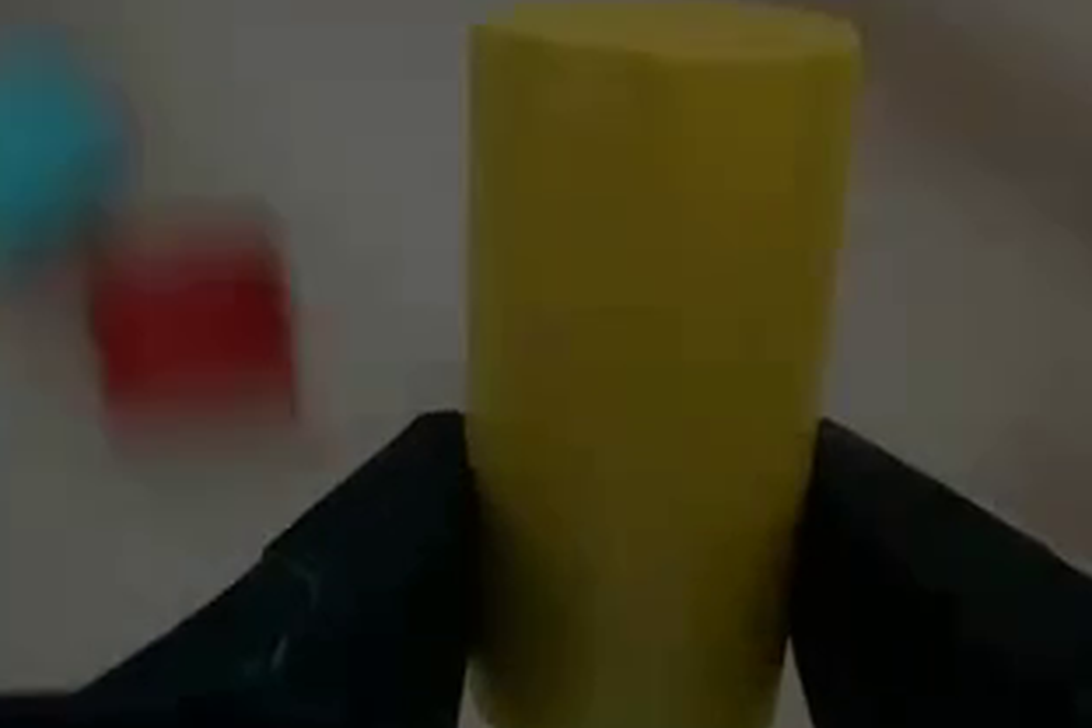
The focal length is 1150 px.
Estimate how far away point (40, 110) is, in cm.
22.3
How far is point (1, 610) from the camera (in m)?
0.230
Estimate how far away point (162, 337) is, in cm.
20.9
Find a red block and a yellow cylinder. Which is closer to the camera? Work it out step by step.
Red block: at (183, 292), depth ~ 21.0 cm
Yellow cylinder: at (659, 110), depth ~ 7.3 cm
Comparison: 7.3 < 21.0
Closer: yellow cylinder
